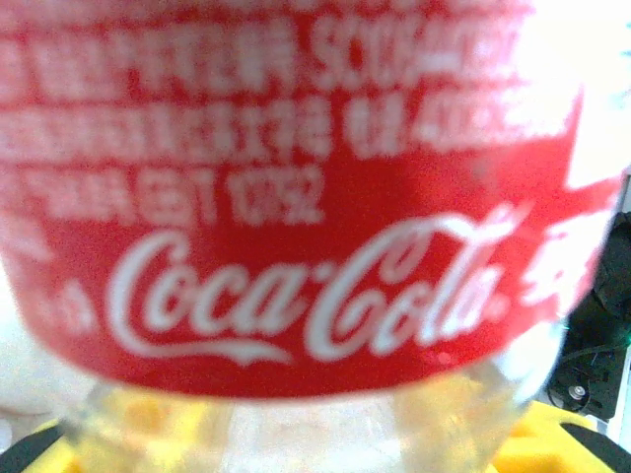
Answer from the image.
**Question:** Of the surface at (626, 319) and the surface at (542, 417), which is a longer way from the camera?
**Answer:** The surface at (626, 319)

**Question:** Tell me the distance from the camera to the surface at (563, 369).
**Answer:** 39.7 centimeters

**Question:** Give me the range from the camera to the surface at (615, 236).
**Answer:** 33.9 centimeters

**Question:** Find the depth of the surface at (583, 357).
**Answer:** 40.2 centimeters

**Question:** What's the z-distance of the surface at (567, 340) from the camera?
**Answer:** 41.4 centimeters

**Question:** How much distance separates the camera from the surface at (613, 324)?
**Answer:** 36.9 centimeters

